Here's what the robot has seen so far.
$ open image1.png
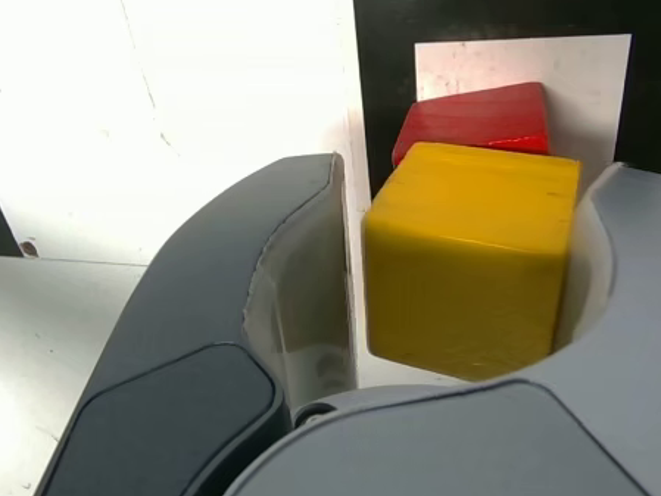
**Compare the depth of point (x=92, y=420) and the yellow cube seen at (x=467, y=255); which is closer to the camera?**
point (x=92, y=420)

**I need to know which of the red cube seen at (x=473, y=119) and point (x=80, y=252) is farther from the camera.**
point (x=80, y=252)

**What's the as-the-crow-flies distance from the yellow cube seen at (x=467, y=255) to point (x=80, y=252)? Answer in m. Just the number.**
0.205

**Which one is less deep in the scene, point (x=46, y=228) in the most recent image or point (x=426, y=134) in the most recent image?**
point (x=426, y=134) in the most recent image

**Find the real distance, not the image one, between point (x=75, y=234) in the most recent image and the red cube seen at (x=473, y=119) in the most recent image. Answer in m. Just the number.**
0.183

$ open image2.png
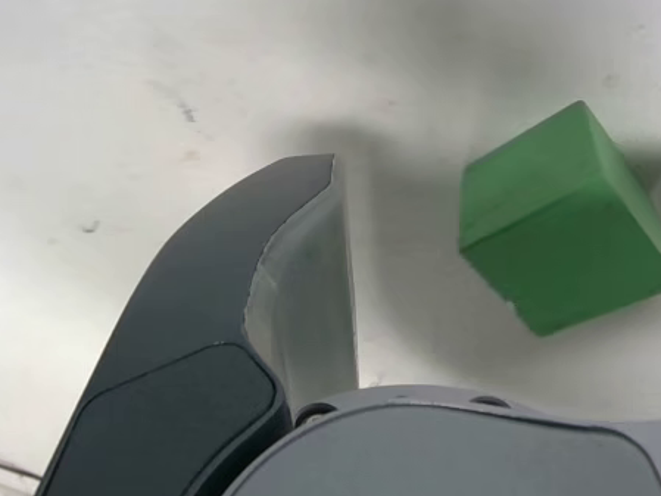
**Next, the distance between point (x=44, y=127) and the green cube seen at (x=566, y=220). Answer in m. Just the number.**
0.174

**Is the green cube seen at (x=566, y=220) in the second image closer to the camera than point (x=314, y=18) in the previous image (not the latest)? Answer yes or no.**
yes

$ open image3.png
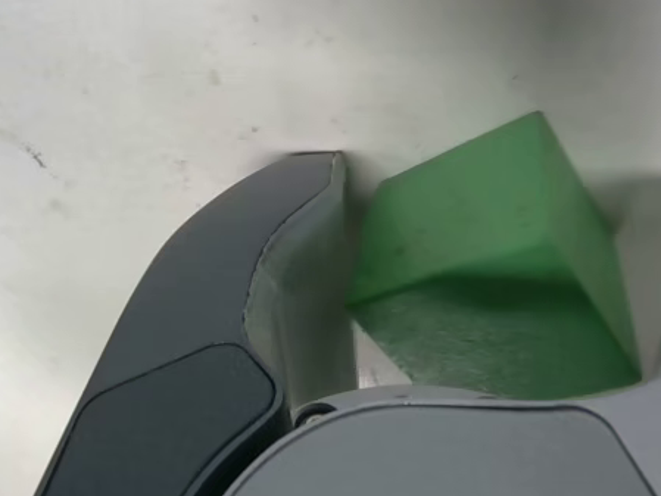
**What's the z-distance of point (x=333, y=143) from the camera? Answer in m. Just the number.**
0.131

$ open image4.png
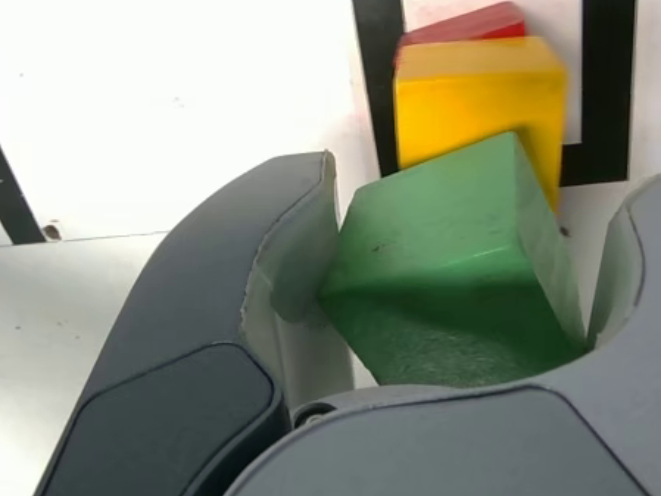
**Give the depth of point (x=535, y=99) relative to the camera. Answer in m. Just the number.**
0.134

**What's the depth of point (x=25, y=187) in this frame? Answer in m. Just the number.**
0.270

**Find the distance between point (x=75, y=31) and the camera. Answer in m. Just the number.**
0.226

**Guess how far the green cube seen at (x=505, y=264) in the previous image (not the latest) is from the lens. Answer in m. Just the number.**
0.099

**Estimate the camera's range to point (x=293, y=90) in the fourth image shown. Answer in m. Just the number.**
0.225

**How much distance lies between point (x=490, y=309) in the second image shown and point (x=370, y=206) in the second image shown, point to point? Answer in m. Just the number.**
0.062

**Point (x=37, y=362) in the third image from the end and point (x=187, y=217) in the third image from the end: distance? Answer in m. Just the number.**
0.153

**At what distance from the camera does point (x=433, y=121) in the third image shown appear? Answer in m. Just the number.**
0.121

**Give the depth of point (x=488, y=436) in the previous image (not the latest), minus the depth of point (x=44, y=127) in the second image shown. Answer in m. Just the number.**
-0.145

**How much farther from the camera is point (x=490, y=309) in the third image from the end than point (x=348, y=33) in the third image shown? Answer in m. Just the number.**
0.100

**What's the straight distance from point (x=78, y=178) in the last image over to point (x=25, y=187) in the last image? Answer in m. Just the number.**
0.029

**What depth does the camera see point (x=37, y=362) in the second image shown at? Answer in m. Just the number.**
0.306

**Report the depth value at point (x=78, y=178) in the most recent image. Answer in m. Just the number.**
0.263

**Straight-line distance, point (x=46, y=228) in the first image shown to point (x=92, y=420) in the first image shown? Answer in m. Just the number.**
0.214

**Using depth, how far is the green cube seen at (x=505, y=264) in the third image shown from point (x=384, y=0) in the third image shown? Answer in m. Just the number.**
0.054

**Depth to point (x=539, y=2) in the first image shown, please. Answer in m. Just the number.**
0.158

